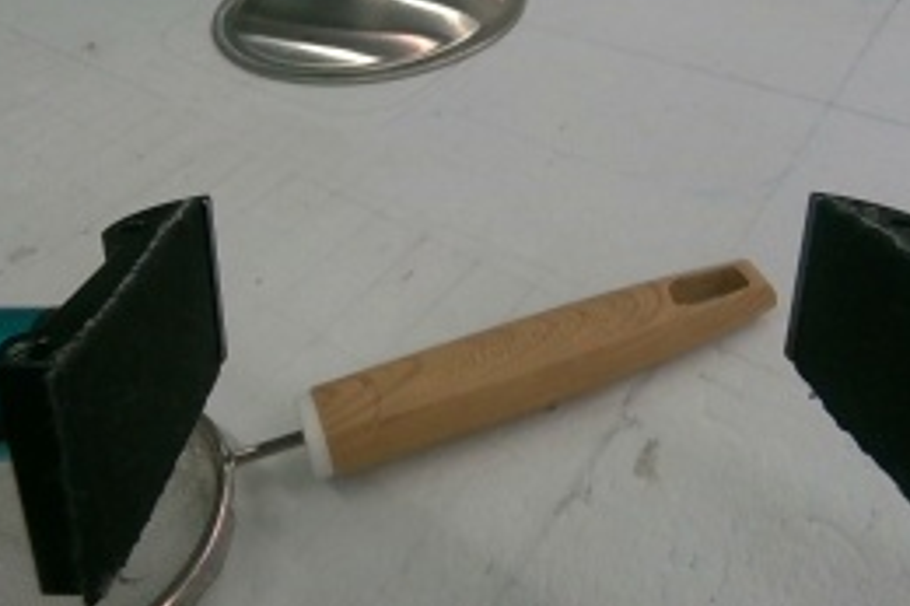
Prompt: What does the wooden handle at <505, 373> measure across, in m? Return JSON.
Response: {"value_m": 0.020}

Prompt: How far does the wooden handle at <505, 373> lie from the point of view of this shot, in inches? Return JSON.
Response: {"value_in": 6.8}

